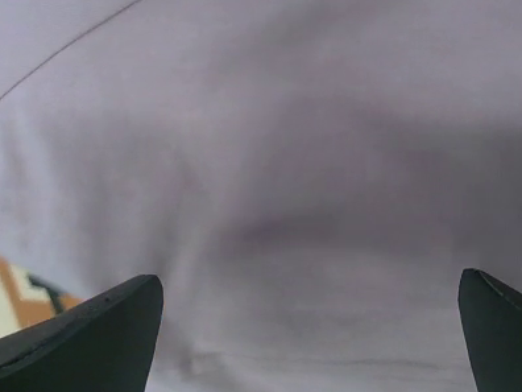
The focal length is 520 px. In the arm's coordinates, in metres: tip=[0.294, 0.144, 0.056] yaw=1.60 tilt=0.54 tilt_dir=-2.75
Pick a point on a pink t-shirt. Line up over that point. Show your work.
Pink t-shirt: pixel (336, 161)
Where the gripper would land: (328, 245)
Offset right in the picture ≈ 0.003 m
Offset up in the picture ≈ 0.029 m
Picture right, in the arm's axes = (cos(yaw), sin(yaw)) = (cos(1.60), sin(1.60)) = (-0.029, 1.000)
Picture up, in the arm's axes = (-sin(yaw), cos(yaw)) = (-1.000, -0.029)
Move = offset right × picture right + offset up × picture up = 0.003 × (-0.029, 1.000) + 0.029 × (-1.000, -0.029) = (-0.029, 0.002) m
Goal = tip + move = (0.294, 0.144) + (-0.029, 0.002) = (0.265, 0.146) m
Distance to move = √((-0.029)² + 0.002²) = 0.029 m
Lined up before the move (within 0.02 m)? 0.029 ≥ 0.02, so no
